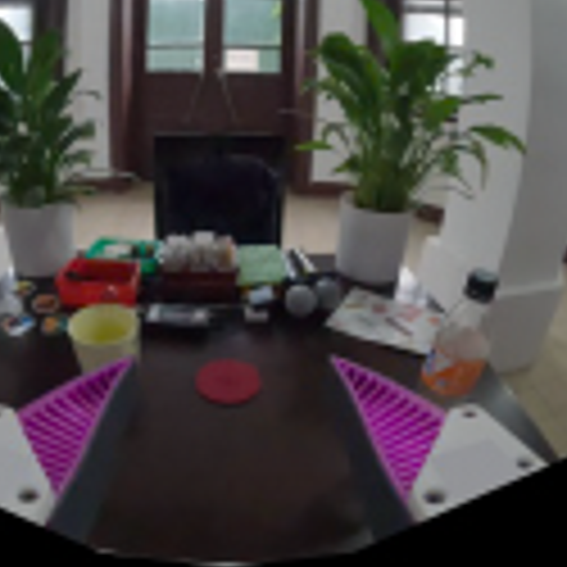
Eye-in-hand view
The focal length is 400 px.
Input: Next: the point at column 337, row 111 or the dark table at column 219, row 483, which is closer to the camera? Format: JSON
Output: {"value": "dark table at column 219, row 483"}
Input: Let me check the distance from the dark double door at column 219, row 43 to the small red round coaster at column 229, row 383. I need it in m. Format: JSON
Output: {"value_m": 3.55}
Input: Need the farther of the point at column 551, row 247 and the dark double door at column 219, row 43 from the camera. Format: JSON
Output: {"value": "dark double door at column 219, row 43"}
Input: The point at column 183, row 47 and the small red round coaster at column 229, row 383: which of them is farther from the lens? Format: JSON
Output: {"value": "point at column 183, row 47"}
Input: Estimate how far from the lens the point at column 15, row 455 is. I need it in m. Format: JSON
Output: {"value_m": 0.07}
